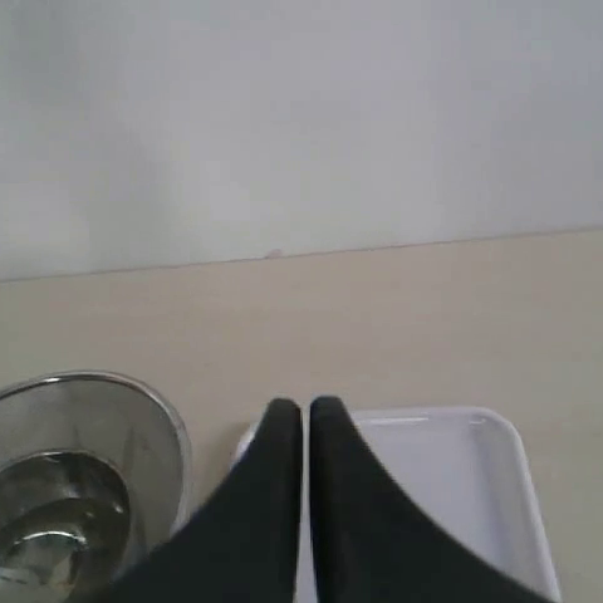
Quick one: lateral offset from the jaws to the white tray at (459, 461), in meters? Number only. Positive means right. +0.108
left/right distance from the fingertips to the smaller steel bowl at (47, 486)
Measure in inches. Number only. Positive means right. -6.6
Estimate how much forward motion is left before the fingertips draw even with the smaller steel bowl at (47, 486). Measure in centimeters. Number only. 23.4
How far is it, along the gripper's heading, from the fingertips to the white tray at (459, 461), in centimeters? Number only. 25.3
